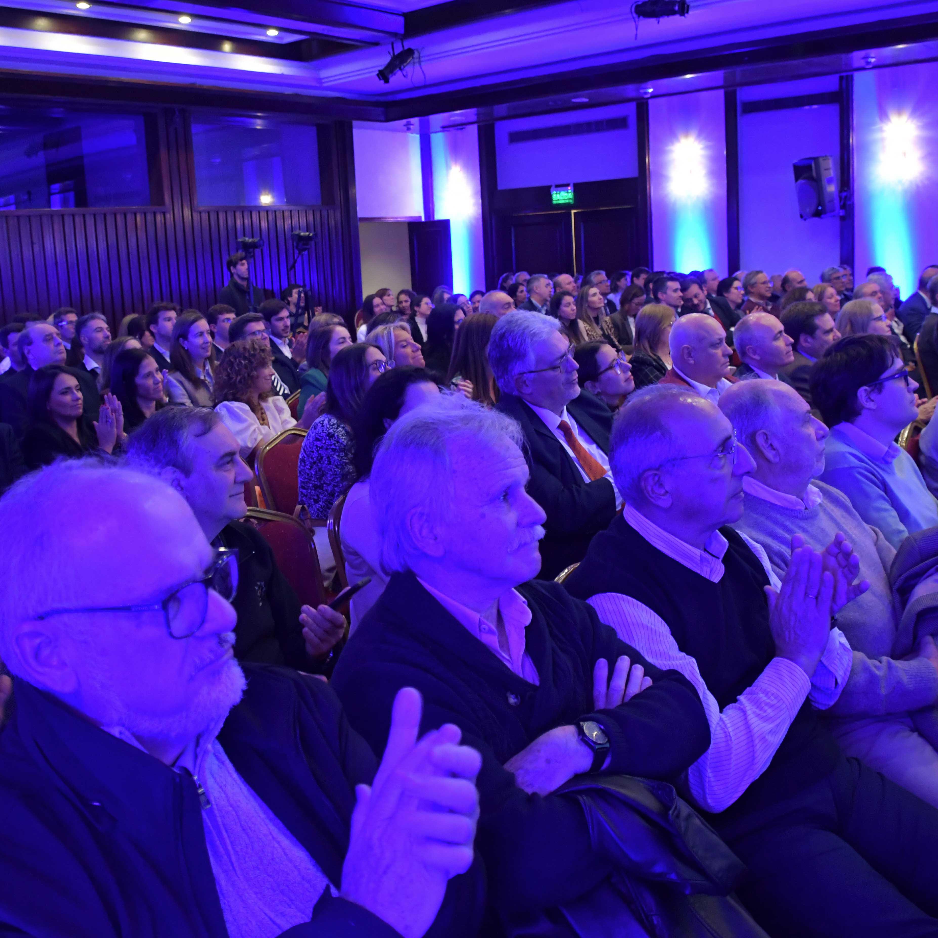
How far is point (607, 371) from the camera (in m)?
4.668
